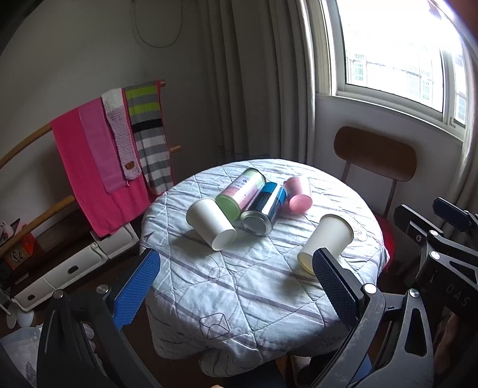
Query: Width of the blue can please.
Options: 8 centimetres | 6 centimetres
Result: 6 centimetres
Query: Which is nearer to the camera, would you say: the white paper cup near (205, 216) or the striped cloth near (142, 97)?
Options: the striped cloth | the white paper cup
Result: the white paper cup
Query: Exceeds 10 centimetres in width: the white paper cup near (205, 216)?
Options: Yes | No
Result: No
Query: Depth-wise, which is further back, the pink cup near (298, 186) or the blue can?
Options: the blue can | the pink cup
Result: the pink cup
